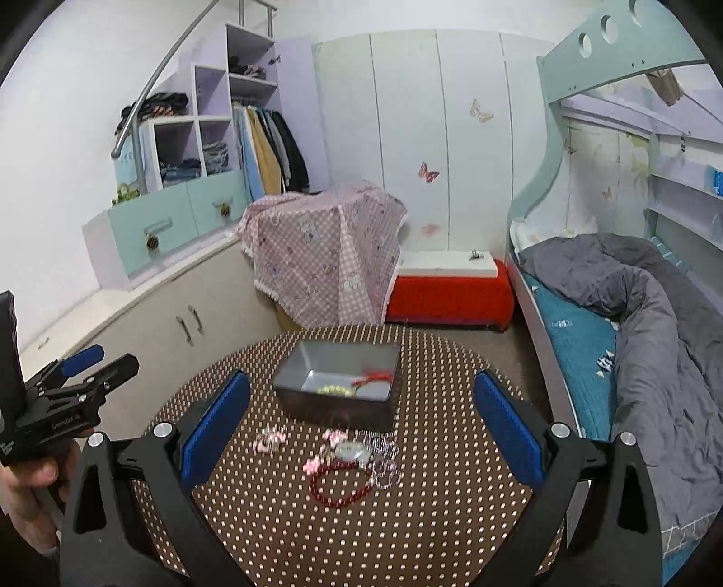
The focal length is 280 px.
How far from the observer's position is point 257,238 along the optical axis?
1.150 m

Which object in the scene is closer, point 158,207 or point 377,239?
point 158,207

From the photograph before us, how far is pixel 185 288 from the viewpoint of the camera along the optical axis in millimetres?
849

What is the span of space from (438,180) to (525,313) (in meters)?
0.907

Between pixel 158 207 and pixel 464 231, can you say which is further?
pixel 464 231

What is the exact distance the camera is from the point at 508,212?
1479mm

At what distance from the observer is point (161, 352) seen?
737 millimetres

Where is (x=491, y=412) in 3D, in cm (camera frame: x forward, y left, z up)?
(8.6, -4.7, -4.2)

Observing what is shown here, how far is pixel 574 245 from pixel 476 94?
3.280 ft

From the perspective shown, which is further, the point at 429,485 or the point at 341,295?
the point at 341,295

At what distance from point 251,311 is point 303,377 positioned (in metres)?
0.918

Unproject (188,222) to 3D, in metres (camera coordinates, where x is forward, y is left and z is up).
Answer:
(0.930, 0.682, 0.284)

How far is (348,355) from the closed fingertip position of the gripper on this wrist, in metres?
0.252

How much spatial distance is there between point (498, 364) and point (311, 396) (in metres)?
1.266

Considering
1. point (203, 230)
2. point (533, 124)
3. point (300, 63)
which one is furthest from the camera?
point (300, 63)

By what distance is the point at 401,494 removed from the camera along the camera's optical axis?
231 millimetres

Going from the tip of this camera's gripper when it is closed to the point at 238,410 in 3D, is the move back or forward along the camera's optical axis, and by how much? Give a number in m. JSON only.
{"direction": "back", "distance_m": 0.036}

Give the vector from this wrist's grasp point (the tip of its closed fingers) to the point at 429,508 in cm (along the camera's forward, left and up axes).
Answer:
(7.9, -6.7, -17.4)

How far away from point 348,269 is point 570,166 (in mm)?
1484

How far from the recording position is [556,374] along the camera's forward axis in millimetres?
712

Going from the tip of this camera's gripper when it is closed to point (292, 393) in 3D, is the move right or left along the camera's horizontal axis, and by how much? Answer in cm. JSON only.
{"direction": "left", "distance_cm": 8.0}

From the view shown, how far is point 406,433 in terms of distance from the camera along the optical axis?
0.300m

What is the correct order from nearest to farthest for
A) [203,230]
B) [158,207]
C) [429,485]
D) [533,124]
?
[429,485] < [158,207] < [203,230] < [533,124]

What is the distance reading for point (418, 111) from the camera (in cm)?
134.2

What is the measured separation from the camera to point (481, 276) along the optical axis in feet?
4.599

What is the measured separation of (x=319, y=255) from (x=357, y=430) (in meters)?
0.880

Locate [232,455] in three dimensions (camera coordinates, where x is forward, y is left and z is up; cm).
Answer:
(28.2, 16.2, -20.3)
